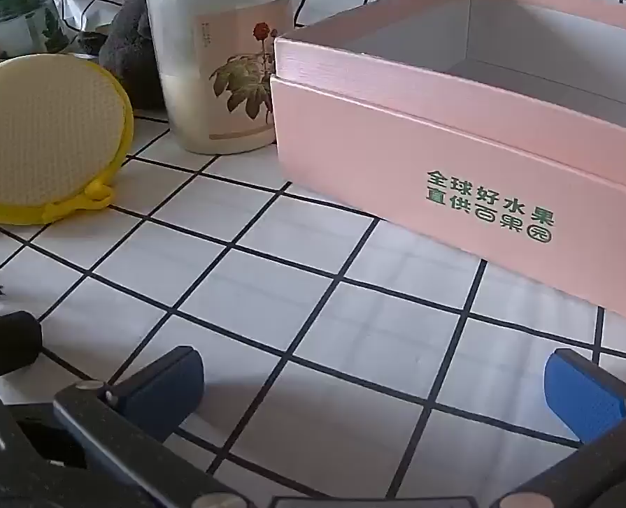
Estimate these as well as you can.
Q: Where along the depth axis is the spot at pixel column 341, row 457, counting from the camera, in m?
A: About 0.136 m from the camera.
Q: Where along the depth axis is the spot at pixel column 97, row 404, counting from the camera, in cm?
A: Depth: 8.1 cm.
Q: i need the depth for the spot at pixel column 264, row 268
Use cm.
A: It's roughly 19.5 cm from the lens.
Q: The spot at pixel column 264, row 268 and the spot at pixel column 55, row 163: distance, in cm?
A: My estimate is 12.2 cm.
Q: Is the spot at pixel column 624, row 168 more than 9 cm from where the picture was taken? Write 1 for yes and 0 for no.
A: 1
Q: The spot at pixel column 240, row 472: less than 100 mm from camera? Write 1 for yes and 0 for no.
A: 0
